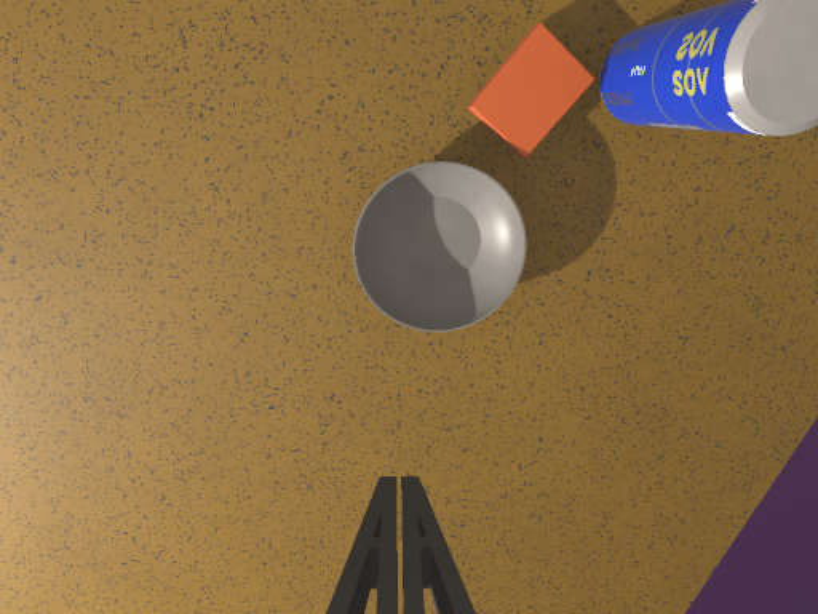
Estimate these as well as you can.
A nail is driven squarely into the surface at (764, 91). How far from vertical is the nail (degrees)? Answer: 0 deg
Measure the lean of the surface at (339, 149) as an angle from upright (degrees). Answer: 90 deg
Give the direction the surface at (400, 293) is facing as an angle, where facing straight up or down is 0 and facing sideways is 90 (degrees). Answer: 35 deg
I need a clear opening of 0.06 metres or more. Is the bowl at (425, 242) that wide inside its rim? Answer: Yes
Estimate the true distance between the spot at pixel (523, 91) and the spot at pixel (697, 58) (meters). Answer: 0.10 metres
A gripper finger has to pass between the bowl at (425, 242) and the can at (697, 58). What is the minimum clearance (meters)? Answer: 0.08 metres
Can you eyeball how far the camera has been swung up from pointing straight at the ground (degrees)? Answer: 20 deg
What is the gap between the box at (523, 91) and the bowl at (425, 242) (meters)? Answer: 0.02 metres
